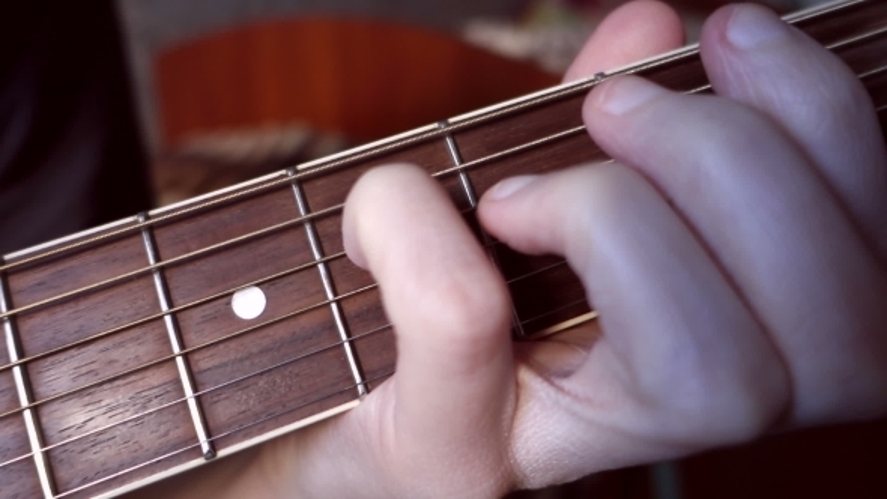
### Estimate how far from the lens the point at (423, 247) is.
about 19.6 centimeters

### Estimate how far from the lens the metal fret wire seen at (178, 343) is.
about 22.4 centimeters

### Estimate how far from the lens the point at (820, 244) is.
about 20.4 centimeters

